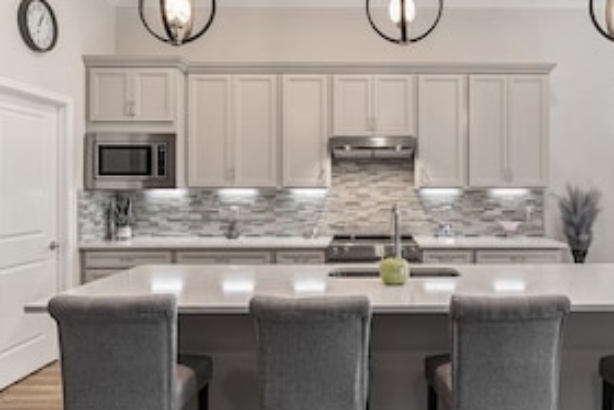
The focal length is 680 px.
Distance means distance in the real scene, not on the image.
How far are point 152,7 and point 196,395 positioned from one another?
4313 millimetres

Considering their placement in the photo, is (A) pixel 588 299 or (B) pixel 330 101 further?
(B) pixel 330 101

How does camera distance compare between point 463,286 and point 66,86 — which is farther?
point 66,86

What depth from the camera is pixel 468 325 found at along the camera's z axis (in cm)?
233

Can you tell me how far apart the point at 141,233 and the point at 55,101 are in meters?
1.49

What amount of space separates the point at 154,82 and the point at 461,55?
2728mm

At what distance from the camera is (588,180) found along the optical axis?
6066mm

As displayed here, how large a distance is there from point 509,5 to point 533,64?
2.57ft

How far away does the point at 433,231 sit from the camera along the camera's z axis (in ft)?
20.0

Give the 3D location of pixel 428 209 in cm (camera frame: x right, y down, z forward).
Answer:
(113, 4, 612)

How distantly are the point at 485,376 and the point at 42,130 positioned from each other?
4089 millimetres

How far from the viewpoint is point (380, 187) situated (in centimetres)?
615

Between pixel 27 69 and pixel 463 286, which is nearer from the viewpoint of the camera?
pixel 463 286

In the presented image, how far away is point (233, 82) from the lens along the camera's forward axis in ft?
19.5

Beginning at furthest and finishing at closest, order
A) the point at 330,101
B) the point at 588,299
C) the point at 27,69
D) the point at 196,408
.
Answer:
the point at 330,101 → the point at 27,69 → the point at 196,408 → the point at 588,299

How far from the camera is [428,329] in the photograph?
121 inches

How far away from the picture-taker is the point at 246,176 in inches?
234

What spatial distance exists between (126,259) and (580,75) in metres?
4.31

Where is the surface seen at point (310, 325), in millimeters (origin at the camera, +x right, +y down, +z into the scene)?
(21, 417, 2379)

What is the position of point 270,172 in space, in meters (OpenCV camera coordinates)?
(-0.29, -0.29, 5.94)

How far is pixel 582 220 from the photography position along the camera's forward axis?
5.89 m

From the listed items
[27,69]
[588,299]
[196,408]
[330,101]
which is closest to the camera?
[588,299]

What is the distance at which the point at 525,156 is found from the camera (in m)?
5.72
